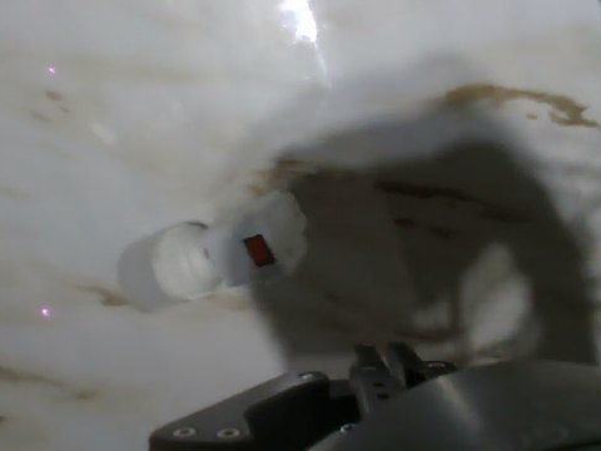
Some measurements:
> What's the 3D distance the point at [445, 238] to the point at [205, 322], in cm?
About 18.3 centimetres
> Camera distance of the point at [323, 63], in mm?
About 373 millimetres
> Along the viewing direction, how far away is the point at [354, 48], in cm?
About 37.1 centimetres
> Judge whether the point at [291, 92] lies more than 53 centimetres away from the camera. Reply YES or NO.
NO
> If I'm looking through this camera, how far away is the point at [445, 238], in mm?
About 404 millimetres
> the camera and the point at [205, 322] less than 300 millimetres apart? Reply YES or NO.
NO
